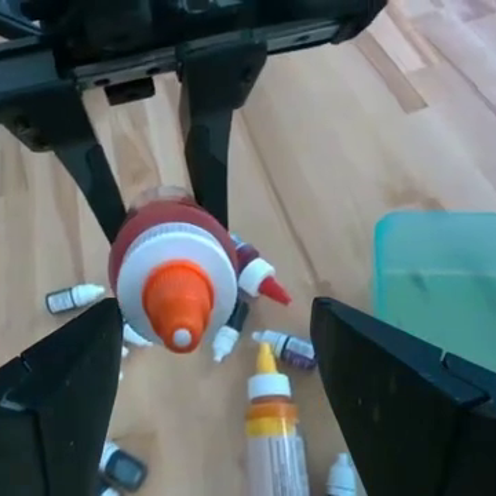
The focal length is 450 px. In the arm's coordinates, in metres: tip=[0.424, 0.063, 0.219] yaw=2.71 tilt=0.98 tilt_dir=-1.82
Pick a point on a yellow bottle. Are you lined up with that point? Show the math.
Yellow bottle: at (276, 447)
Spot straight below the gripper: (227, 322)
Error right in the image ≈ -0.007 m, ignoring height (the point only appears right of the landing spot because of the viewpoint)
Error up in the image ≈ 0.005 m, ignoring height (the point only appears below the landing spot because of the viewpoint)
Image right, in the arm's axes = (cos(yaw), sin(yaw)) = (cos(2.71), sin(2.71)) = (-0.908, 0.418)
Image up, in the arm's axes = (-sin(yaw), cos(yaw)) = (-0.418, -0.908)
Move = error right · image right + error up · image up = -0.007 · (-0.908, 0.418) + 0.005 · (-0.418, -0.908) = (0.004, -0.007) m
Target = tip + move = (0.424, 0.063) + (0.004, -0.007) = (0.428, 0.056) m
Length of the move = √(0.004² + (-0.007)²) = 0.008 m
Lined up (within 0.02 m)? 0.008 < 0.02, so yes
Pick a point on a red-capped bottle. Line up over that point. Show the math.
Red-capped bottle: at (258, 283)
Spot straight below the gripper: (227, 322)
Error right in the image ≈ -0.008 m, ignoring height (the point only appears right of the landing spot because of the viewpoint)
Error up in the image ≈ 0.120 m
Image right, in the arm's axes = (cos(yaw), sin(yaw)) = (cos(2.71), sin(2.71)) = (-0.908, 0.418)
Image up, in the arm's axes = (-sin(yaw), cos(yaw)) = (-0.418, -0.908)
Move = error right · image right + error up · image up = -0.008 · (-0.908, 0.418) + 0.120 · (-0.418, -0.908) = (-0.043, -0.112) m
Target = tip + move = (0.424, 0.063) + (-0.043, -0.112) = (0.381, -0.049) m
Length of the move = √((-0.043)² + (-0.112)²) = 0.120 m
Lined up before moving (within 0.02 m)? 0.120 ≥ 0.02, so no
